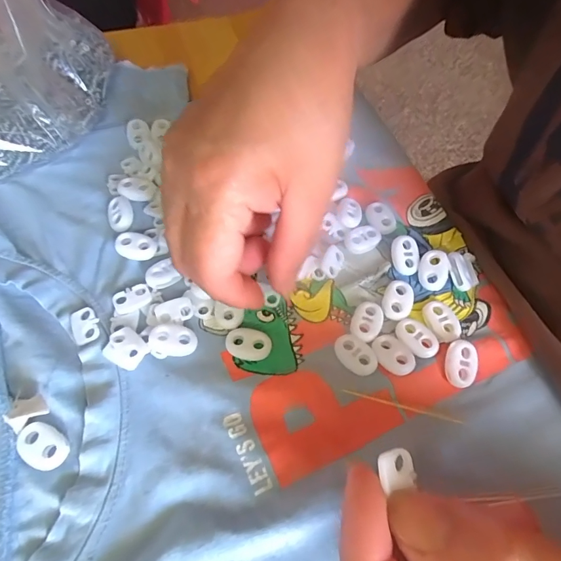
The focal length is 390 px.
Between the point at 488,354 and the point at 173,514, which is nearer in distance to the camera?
the point at 173,514

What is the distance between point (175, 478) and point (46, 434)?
0.195 feet

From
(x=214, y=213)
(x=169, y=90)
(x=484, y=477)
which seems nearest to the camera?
(x=214, y=213)

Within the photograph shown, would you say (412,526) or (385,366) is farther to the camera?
(385,366)

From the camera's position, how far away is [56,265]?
0.688 feet

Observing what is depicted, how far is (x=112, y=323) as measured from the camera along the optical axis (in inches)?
7.61

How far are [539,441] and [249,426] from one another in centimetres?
13.1

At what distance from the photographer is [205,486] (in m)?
0.159

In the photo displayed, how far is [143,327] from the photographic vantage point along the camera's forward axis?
0.196 meters

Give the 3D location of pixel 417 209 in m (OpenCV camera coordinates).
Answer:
(0.085, -0.044, 0.242)

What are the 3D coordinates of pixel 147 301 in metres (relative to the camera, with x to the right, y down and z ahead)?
(-0.068, 0.011, 0.200)

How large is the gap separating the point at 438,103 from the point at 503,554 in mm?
1285

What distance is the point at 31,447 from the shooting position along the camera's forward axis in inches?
6.38

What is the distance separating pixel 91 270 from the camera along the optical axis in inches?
8.33

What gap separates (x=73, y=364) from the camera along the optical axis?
0.183 meters

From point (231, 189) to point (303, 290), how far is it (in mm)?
84

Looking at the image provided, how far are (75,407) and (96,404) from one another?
1.1 centimetres

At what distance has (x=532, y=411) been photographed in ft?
0.596

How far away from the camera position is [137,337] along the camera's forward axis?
0.189 meters

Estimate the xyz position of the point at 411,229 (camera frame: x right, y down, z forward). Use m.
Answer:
(0.079, -0.031, 0.234)

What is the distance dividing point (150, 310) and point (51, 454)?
73mm

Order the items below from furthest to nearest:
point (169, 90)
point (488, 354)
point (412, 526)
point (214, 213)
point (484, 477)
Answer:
point (169, 90)
point (488, 354)
point (484, 477)
point (214, 213)
point (412, 526)

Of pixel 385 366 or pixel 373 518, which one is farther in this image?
pixel 385 366
